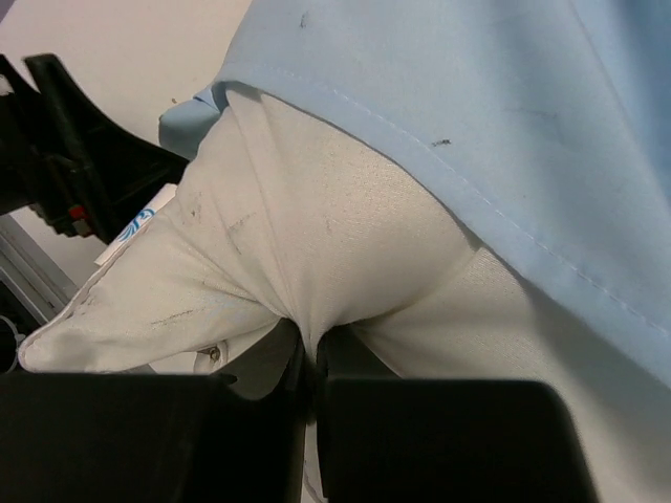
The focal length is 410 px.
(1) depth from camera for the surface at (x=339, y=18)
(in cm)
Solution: 11.6 centimeters
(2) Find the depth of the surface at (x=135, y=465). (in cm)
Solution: 2.9 centimeters
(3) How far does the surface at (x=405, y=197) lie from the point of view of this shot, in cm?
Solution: 10.4 centimeters
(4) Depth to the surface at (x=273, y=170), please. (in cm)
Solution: 11.5 centimeters
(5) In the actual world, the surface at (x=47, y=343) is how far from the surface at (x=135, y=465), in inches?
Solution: 6.1 inches
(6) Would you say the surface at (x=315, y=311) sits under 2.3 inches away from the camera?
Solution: no
